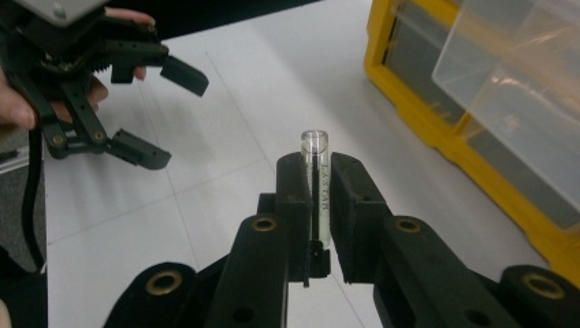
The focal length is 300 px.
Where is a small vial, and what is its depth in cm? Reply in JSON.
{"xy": [315, 137], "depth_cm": 8.8}
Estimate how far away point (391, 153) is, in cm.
30.2
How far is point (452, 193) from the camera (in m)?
0.275
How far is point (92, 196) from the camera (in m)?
0.271
